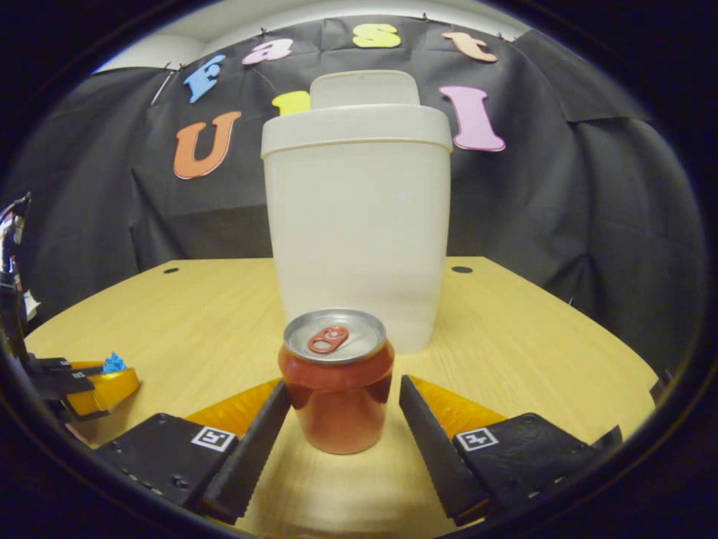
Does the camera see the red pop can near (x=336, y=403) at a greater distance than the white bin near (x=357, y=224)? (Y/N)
N.
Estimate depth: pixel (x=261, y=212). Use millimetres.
680 millimetres.
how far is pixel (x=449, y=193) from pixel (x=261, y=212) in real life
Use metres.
0.617 metres.
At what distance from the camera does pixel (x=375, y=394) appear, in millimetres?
109 millimetres.
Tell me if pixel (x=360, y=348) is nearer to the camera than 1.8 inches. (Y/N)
N.
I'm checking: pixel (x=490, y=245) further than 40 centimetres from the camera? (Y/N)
Y.
